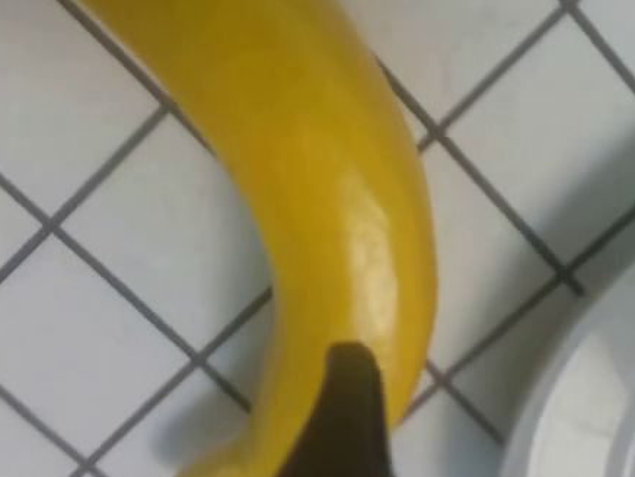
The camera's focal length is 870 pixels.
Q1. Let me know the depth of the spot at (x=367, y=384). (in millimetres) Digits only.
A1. 106

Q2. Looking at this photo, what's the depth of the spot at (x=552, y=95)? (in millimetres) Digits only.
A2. 201

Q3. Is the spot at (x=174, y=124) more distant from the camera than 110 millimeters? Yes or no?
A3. yes

